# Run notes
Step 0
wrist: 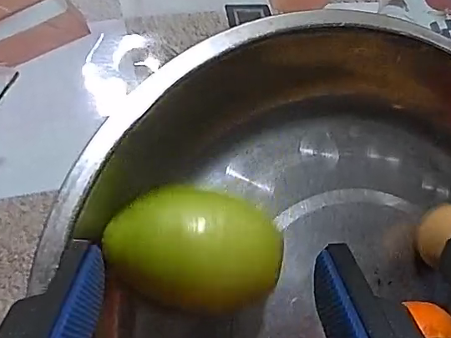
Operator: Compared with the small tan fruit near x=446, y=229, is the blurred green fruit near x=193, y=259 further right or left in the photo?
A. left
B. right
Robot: A
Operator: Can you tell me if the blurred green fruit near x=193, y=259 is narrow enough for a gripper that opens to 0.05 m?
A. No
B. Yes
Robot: B
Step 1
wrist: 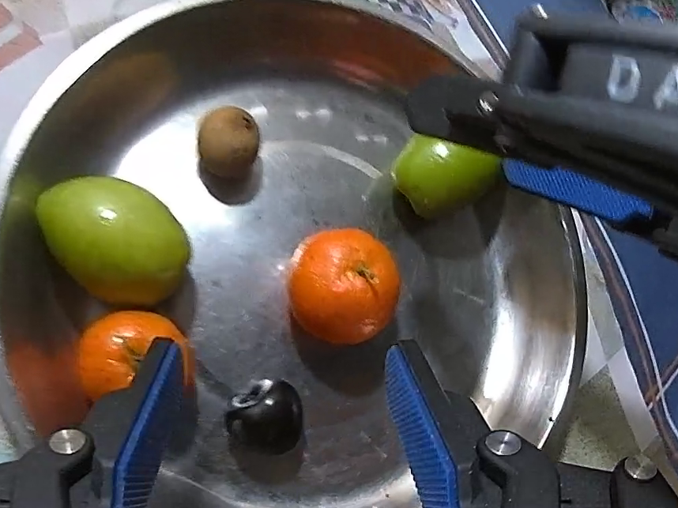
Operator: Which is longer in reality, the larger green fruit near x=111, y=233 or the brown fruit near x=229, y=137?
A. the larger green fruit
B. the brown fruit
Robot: A
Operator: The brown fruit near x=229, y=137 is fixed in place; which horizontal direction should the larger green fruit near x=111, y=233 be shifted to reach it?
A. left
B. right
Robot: B
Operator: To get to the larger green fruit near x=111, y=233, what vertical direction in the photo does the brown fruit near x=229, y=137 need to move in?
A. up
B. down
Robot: B
